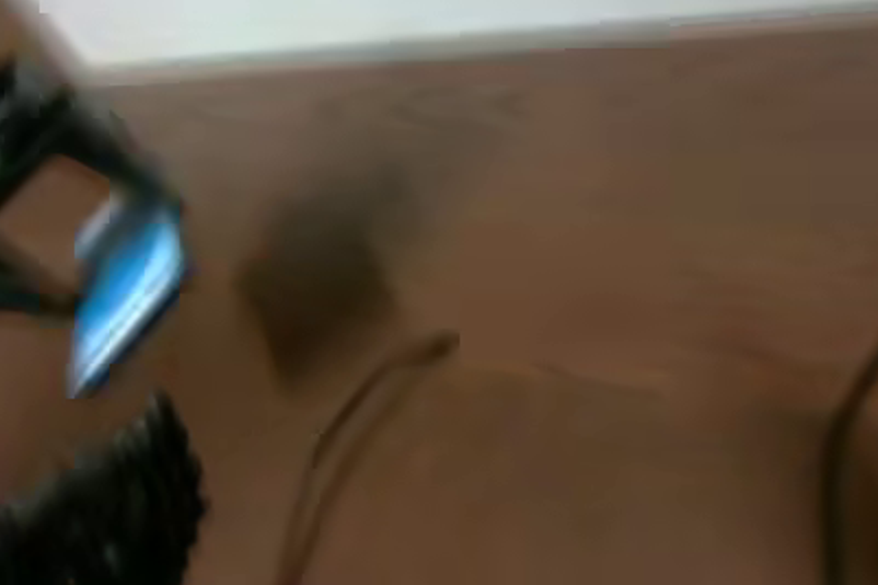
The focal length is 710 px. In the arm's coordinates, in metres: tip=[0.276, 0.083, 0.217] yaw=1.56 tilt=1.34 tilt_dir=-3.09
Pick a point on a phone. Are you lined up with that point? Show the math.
Phone: at (128, 290)
Spot straight below the gripper: below the picture
Offset right in the picture ≈ -0.233 m
Offset up in the picture ≈ 0.188 m
Picture right, in the arm's axes = (cos(yaw), sin(yaw)) = (cos(1.56), sin(1.56)) = (0.011, 1.000)
Picture up, in the arm's axes = (-sin(yaw), cos(yaw)) = (-1.000, 0.011)
Move = offset right * picture right + offset up * picture up = -0.233 * (0.011, 1.000) + 0.188 * (-1.000, 0.011) = (-0.191, -0.231) m
New position = tip + move = (0.276, 0.083) + (-0.191, -0.231) = (0.085, -0.148) m
Length of the move = sqrt((-0.191)^2 + (-0.231)^2) = 0.300 m
Lined up (within 0.02 m)? 0.300 >= 0.02, so no
